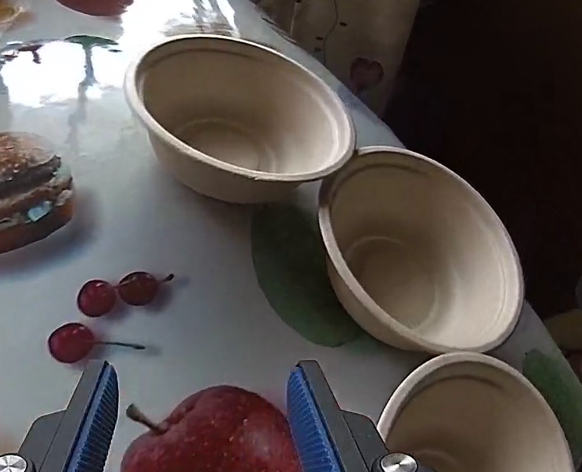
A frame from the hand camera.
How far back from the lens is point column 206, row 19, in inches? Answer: Roughly 15.0 in from the viewpoint.
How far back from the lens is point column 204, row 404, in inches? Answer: Roughly 7.7 in from the viewpoint.
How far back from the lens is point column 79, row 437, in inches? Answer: Roughly 3.2 in from the viewpoint.
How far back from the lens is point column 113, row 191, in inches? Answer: Roughly 9.6 in from the viewpoint.
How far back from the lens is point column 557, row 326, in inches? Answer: Roughly 33.7 in from the viewpoint.
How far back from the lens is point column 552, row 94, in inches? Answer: Roughly 31.8 in from the viewpoint.
